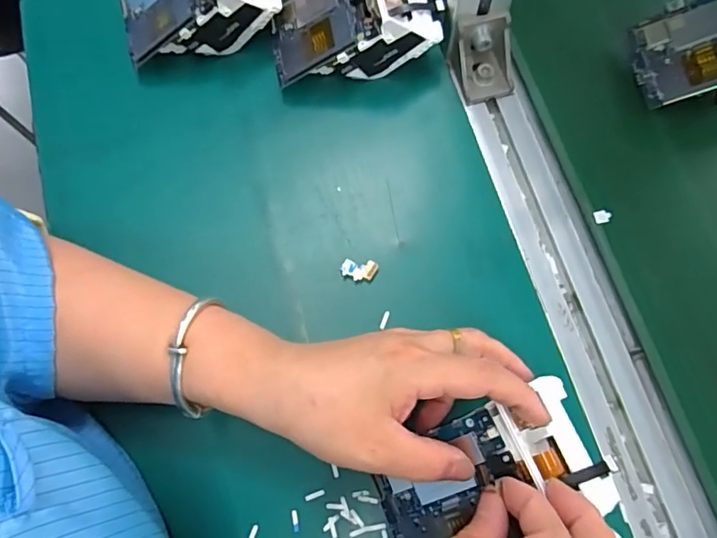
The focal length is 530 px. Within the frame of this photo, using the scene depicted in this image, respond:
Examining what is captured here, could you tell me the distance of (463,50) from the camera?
360 mm

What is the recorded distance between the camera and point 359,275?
341 millimetres

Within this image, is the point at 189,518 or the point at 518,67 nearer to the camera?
the point at 189,518

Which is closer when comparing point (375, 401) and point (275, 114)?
point (375, 401)

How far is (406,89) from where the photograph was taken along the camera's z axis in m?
0.38

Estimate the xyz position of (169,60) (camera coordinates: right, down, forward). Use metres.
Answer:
(-0.142, -0.156, 0.396)

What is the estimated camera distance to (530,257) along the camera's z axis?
34.3cm

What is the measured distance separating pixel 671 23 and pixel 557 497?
0.32 m

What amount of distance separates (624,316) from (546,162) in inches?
4.59

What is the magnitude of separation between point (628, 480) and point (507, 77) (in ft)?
0.89

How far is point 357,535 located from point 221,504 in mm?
81

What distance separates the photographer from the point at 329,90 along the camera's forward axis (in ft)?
1.27

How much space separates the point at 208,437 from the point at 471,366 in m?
0.17

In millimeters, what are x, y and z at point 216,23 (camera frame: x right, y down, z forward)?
(-97, -168, 361)

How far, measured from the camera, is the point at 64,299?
0.27 meters

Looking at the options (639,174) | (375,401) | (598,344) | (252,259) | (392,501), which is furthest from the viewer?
(252,259)

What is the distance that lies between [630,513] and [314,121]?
1.065 ft

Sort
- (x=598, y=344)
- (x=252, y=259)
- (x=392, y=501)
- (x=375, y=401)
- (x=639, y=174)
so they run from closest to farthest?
(x=375, y=401), (x=392, y=501), (x=598, y=344), (x=639, y=174), (x=252, y=259)

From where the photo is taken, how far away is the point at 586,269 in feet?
1.15

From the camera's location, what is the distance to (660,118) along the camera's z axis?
38.2 centimetres

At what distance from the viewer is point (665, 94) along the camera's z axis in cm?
35.7

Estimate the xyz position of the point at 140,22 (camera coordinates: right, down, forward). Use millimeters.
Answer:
(-158, -179, 383)

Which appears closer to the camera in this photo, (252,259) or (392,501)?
(392,501)
